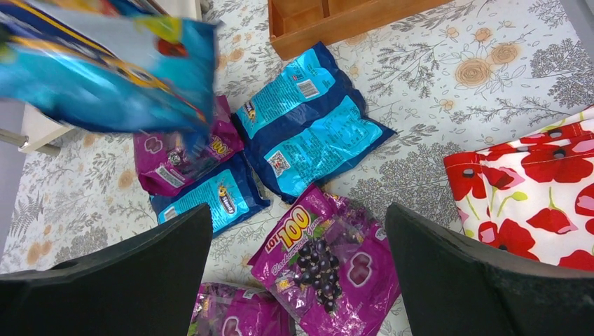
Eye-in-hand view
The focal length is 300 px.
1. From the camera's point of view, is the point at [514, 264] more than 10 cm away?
no
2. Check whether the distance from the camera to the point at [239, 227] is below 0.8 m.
yes
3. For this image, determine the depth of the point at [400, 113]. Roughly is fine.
It's roughly 0.40 m from the lens.
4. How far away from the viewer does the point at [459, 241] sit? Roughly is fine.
Looks like 0.09 m.
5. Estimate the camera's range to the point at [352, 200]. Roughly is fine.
Somewhere near 0.37 m.
